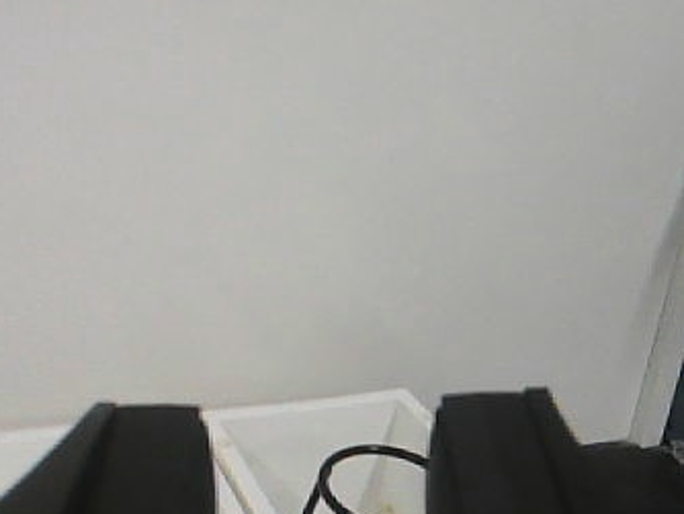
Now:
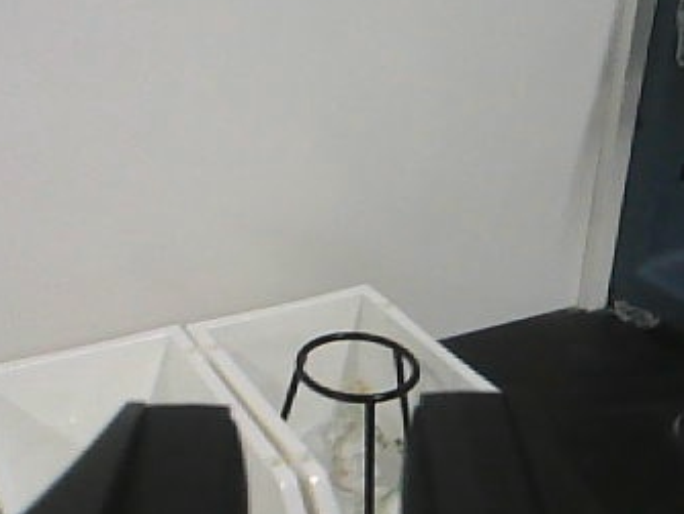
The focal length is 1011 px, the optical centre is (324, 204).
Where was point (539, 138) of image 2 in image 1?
[610, 245]
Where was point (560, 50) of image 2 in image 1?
[644, 150]
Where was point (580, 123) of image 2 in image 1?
[656, 235]
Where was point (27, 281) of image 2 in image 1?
[19, 339]
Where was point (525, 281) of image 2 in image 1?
[574, 403]
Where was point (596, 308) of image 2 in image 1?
[650, 445]
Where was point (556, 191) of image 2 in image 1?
[620, 306]
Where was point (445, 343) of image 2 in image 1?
hidden
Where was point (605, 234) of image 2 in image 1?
[668, 361]
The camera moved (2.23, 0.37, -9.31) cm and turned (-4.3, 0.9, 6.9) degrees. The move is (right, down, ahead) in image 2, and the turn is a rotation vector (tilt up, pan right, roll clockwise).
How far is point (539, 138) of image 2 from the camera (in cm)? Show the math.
In image 1: (610, 245)
Lens distortion: small
Without the rotation = (610, 245) rotated by (4.3, -0.9, -6.9) degrees = (592, 136)
Shift in x = 592 - 539 = 53 px
Pixels from centre = 592 - 324 = 268 px
Depth = (focal length × move right - pixels from centre × move ahead) / shift = (1011 × 2.23 - 268 × (-9.31)) / 53 = (2254.53 - (-2495.08)) / 53 = 4749.61 / 53 = 89.6 cm
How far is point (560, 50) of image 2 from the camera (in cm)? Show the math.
In image 1: (644, 150)
Lens distortion: small
Without the rotation = (644, 150) rotated by (4.3, -0.9, -6.9) degrees = (616, 37)
Shift in x = 616 - 560 = 56 px
Pixels from centre = 616 - 324 = 292 px
Depth = (focal length × move right - pixels from centre × move ahead) / shift = (1011 × 2.23 - 292 × (-9.31)) / 56 = (2254.53 - (-2718.52)) / 56 = 4973.05 / 56 = 88.8 cm
